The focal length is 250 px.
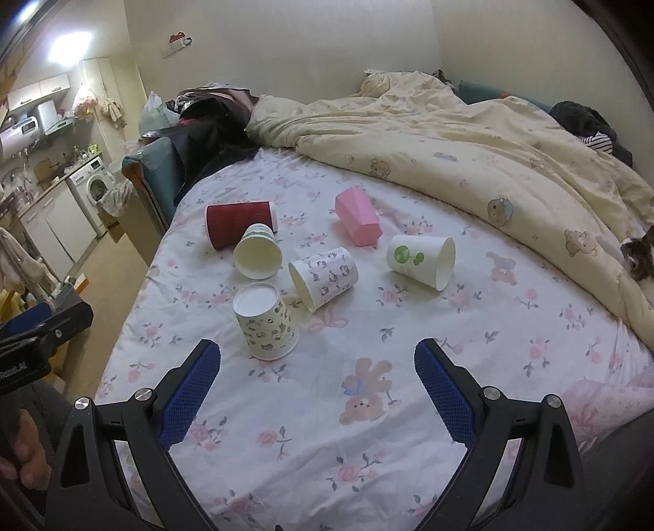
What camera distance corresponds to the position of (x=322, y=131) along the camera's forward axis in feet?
2.240

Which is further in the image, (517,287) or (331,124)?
(331,124)

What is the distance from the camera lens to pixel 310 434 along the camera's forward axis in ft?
0.676

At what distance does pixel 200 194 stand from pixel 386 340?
2.013 ft

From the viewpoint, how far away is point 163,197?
0.558 m

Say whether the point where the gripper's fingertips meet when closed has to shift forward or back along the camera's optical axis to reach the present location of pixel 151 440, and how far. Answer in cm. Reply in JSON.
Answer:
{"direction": "back", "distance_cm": 8.3}

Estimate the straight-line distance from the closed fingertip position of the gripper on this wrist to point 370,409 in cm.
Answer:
14.0

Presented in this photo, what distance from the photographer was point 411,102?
0.904 metres

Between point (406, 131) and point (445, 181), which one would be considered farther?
point (406, 131)

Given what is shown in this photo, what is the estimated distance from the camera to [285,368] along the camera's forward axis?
27.0 centimetres

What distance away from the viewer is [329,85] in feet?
4.137

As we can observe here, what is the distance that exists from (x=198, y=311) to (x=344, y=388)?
242 millimetres

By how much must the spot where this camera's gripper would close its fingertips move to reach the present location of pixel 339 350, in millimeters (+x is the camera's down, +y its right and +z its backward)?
(53, 25, -146)

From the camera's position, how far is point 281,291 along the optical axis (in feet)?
1.178

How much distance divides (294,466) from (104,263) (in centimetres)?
221.3

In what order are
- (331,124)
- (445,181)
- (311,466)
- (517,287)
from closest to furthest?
1. (311,466)
2. (517,287)
3. (445,181)
4. (331,124)

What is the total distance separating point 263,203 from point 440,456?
1.499 feet

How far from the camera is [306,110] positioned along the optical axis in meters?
1.100

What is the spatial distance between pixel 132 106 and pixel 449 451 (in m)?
3.882

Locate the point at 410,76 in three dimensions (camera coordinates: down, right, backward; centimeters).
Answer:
(-104.4, 50.1, -97.8)

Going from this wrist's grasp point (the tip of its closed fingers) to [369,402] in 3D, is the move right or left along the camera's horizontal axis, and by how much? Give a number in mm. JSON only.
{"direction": "right", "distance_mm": 51}

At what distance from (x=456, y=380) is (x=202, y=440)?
0.844 ft

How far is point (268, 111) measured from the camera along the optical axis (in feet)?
3.293

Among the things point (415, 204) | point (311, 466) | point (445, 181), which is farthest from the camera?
point (415, 204)

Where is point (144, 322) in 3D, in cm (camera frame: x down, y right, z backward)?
(8.1, -27.5, -32.9)

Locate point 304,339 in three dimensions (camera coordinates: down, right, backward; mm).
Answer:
(82, -15, -295)

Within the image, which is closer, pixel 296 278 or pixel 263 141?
pixel 296 278
